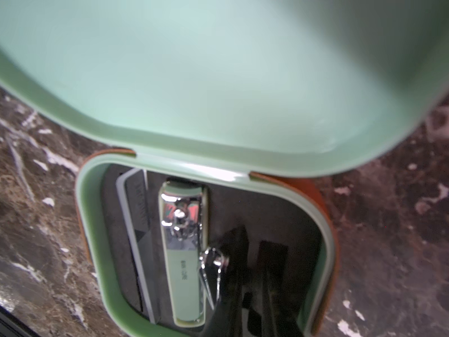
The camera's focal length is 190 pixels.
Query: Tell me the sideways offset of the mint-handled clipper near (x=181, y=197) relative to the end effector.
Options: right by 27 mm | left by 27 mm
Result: left by 27 mm
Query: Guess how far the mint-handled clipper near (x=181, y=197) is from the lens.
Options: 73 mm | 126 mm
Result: 73 mm
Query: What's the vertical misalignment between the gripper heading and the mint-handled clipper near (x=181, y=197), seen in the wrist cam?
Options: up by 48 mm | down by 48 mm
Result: up by 48 mm
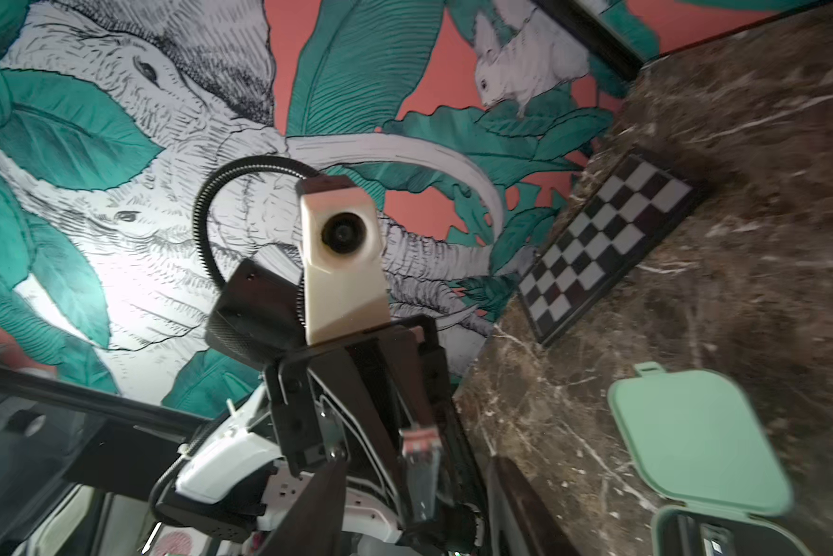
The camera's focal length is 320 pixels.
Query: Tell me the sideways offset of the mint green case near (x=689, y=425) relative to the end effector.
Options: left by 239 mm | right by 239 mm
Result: right by 239 mm
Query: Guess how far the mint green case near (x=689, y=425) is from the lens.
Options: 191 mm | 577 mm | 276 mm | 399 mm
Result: 276 mm
